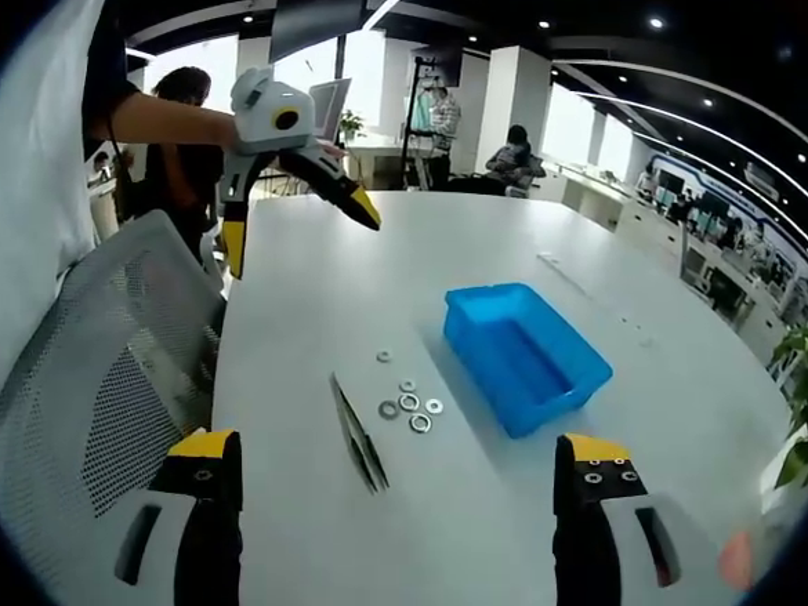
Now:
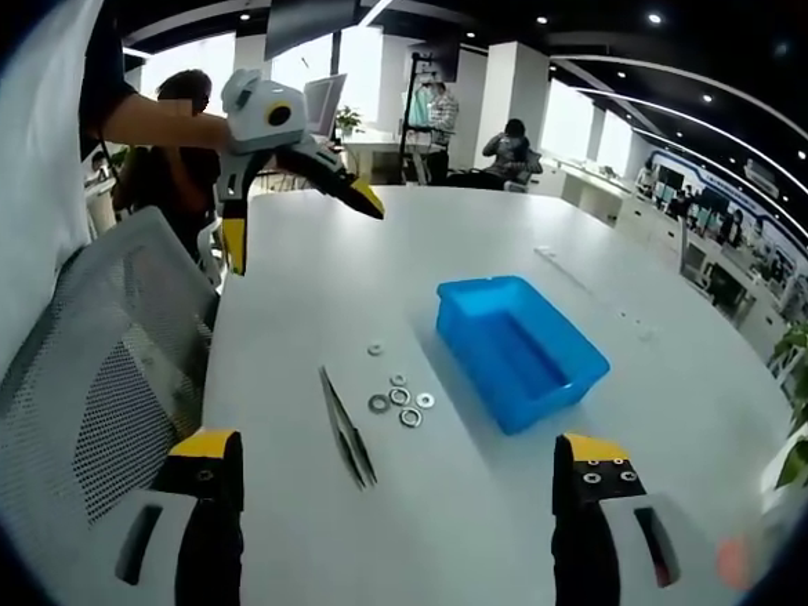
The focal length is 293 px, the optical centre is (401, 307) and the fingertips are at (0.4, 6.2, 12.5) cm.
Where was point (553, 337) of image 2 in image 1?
[557, 343]
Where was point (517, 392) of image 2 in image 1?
[522, 398]
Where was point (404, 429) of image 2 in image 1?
[413, 435]
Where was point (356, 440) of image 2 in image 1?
[368, 447]
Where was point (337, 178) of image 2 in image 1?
[338, 186]
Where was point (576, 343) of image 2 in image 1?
[579, 349]
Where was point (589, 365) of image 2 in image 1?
[592, 370]
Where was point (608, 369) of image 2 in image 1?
[611, 374]
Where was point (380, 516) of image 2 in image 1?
[387, 520]
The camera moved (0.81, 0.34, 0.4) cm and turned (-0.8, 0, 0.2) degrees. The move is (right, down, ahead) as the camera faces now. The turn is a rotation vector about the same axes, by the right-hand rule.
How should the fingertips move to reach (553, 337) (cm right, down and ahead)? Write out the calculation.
Match in image 1: (557, 343)
Lens distortion: too large to triangulate
Depth by eye ~ 29.8 cm
Right of the camera ~ 17.1 cm
Down from the camera ~ 3.4 cm
From the fingertips = (right, down, depth) - fingertips = (17.1, 3.4, 29.8) - (0.4, 6.2, 12.5) = (16.7, -2.8, 17.3) cm
If I closed now, would that point be between the fingertips? no
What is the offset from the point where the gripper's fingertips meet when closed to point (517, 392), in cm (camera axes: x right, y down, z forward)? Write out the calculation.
Match in image 1: (522, 398)
Lens distortion: small
Without the rotation = (522, 398) rotated by (0.8, 0, -0.2) degrees = (522, 393)
Parallax in x = 522 - 517 = 5 px, too small to triangulate
Depth by eye ~ 20.6 cm
Right of the camera ~ 8.9 cm
Down from the camera ~ 6.6 cm
From the fingertips = (right, down, depth) - fingertips = (8.9, 6.6, 20.6) - (0.4, 6.2, 12.5) = (8.5, 0.4, 8.1) cm
If I closed now, would that point be between the fingertips? no
